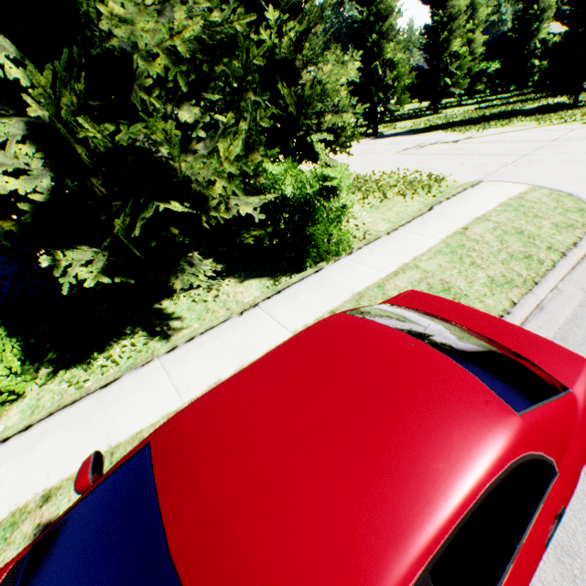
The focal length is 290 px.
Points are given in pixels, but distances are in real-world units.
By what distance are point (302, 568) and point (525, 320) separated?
4.44 meters

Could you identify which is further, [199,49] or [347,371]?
[199,49]

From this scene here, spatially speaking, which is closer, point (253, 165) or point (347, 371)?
point (347, 371)

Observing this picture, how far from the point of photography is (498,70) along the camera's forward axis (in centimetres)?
3253

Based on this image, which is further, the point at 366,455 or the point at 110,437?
the point at 110,437

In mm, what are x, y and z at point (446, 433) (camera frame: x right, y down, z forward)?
(729, 668, 1394)

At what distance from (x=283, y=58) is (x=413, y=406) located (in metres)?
10.2

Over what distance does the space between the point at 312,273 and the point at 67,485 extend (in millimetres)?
4652

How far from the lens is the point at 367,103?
20203mm

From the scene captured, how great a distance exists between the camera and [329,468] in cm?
132

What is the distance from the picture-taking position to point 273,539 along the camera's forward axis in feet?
3.78

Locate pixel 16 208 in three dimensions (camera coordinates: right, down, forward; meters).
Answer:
(-3.44, -1.05, 3.65)

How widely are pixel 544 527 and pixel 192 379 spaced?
12.0 feet

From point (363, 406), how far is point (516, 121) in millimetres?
22511

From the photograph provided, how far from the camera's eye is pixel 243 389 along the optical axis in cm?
179

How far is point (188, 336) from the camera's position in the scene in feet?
15.9

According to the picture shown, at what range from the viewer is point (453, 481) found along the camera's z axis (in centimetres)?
124

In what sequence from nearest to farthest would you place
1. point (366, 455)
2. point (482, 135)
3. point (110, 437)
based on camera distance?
point (366, 455)
point (110, 437)
point (482, 135)

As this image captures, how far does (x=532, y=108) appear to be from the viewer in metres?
20.5

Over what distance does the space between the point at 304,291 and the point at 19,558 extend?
4415 mm

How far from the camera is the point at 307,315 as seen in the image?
480 cm

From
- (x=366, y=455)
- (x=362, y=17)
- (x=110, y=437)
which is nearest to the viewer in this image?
(x=366, y=455)

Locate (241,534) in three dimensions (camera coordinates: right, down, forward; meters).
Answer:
(-0.21, 0.98, 1.19)
